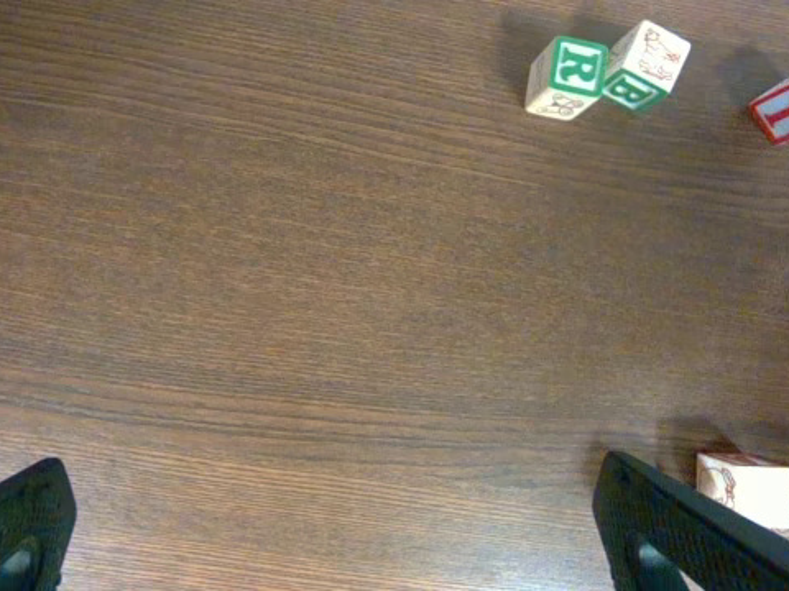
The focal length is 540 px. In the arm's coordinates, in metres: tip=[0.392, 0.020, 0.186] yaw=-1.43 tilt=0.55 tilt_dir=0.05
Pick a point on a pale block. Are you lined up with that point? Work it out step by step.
Pale block: at (748, 483)
Where the gripper would land: (314, 393)
Gap right in the image ≈ 0.221 m
Gap up in the image ≈ -0.042 m
Image right, in the arm's axes = (cos(yaw), sin(yaw)) = (cos(-1.43), sin(-1.43)) = (0.140, -0.990)
Image up, in the arm's axes = (-sin(yaw), cos(yaw)) = (0.990, 0.140)
Move = gap right · image right + gap up · image up = 0.221 · (0.140, -0.990) + (-0.042) · (0.990, 0.140) = (-0.011, -0.225) m
Goal = tip + move = (0.392, 0.020) + (-0.011, -0.225) = (0.381, -0.205) m
Distance to move = √((-0.011)² + (-0.225)²) = 0.225 m
Lined up (within 0.02 m)? 0.225 ≥ 0.02, so no
